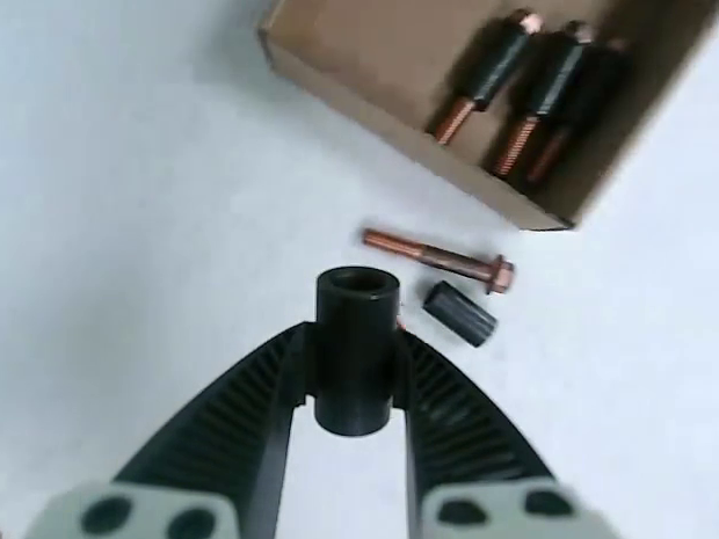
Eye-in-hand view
Query: i need the depth for the upright black sleeve near (356,379)
Tell me briefly.
Result: The upright black sleeve near (356,379) sits about 0.119 meters away.
Query: Tell me how far into the scene the cardboard box near (371,38) sits, measured from the camera. Tell me briefly.
Result: About 0.250 meters from the camera.
Query: What's the range from the camera to the point at (111,208)? Tell me briefly.
Result: Depth: 0.255 meters.
Query: Verify: the point at (643,516) has smaller depth from the camera than the point at (120,524). True or false?
Result: False.
Query: Find the distance between the bare copper bolt near (435,255) and the camera. Tell me briefly.
Result: That's 0.250 meters.
Query: How far off is the point at (73,368) from whoever took this picture? Tell me briefly.
Result: Roughly 0.259 meters.
